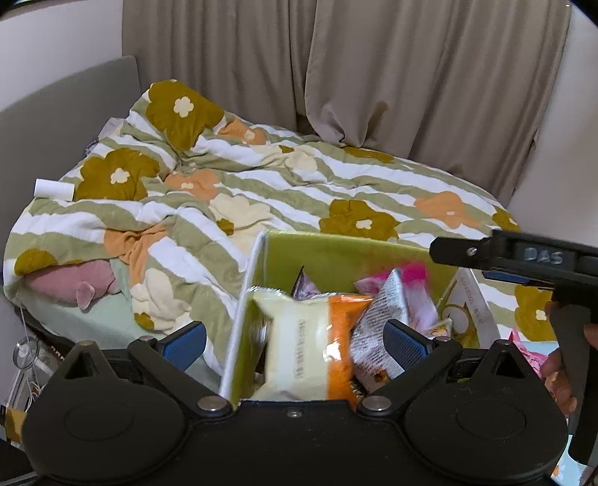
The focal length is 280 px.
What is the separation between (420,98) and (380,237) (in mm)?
779

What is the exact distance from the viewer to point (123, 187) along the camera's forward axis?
2.235 ft

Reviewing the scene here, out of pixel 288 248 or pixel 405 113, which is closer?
pixel 288 248

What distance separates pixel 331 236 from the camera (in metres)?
0.28

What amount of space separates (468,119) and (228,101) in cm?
117.4

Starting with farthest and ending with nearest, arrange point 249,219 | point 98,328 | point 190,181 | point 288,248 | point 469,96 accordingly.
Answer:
1. point 469,96
2. point 190,181
3. point 249,219
4. point 98,328
5. point 288,248

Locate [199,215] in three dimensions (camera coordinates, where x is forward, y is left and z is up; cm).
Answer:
(64.2, 23.0, 10.5)

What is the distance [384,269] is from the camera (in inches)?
11.86

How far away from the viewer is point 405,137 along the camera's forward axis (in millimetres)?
1165

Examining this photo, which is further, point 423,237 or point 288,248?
point 423,237

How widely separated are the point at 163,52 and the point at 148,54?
84 millimetres

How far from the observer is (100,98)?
79.7 cm

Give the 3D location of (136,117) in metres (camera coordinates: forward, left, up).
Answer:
(0.812, 0.584, 0.523)

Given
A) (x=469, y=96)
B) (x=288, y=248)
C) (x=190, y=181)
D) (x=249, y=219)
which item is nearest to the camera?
(x=288, y=248)

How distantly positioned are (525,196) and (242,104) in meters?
1.53

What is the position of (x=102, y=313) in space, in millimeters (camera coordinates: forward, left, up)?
(519, 441, -125)

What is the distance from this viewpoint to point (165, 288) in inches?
20.52

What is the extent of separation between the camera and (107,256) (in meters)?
0.54

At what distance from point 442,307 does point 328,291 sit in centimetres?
15.4

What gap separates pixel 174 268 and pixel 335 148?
784 mm

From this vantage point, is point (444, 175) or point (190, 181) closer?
point (190, 181)

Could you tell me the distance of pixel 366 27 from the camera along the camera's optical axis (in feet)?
2.62

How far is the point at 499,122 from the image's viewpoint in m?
0.97
